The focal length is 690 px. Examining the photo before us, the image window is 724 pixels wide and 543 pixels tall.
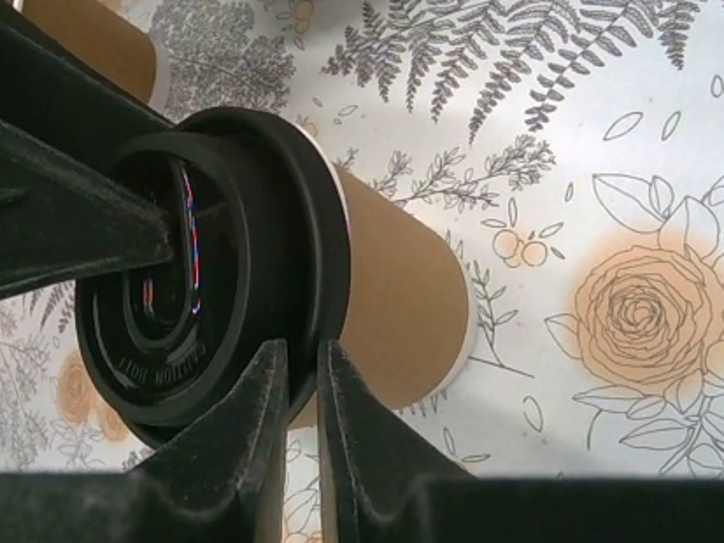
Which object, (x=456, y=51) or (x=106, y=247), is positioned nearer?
(x=106, y=247)

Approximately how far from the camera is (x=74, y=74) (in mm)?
182

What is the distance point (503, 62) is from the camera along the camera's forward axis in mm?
240

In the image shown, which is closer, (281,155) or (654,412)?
(281,155)

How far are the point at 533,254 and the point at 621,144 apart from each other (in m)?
0.04

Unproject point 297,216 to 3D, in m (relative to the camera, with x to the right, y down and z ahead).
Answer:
(-0.015, -0.012, 0.155)

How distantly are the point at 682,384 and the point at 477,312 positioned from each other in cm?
6.5

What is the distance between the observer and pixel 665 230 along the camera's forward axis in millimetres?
201

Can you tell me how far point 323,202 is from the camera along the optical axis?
15.4 cm

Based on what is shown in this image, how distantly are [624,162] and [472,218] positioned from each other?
51mm

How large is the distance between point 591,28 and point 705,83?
41 millimetres

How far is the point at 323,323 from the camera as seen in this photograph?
0.15m

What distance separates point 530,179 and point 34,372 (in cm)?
31.2

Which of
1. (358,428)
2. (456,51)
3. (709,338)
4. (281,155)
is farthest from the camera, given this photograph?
(456,51)

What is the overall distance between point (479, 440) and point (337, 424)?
136 mm

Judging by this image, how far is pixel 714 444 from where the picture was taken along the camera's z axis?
18.5cm

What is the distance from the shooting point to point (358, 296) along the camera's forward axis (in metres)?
0.17

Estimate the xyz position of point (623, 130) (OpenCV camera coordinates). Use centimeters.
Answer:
(7.8, -4.2, 21.2)

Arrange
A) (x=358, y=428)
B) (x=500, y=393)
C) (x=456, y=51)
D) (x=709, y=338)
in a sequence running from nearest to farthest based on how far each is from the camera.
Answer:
(x=358, y=428) → (x=709, y=338) → (x=500, y=393) → (x=456, y=51)

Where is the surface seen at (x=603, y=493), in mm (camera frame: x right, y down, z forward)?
(12, 11, 34)

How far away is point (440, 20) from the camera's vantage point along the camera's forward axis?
0.849 feet

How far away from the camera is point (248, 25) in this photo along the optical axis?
0.33 meters
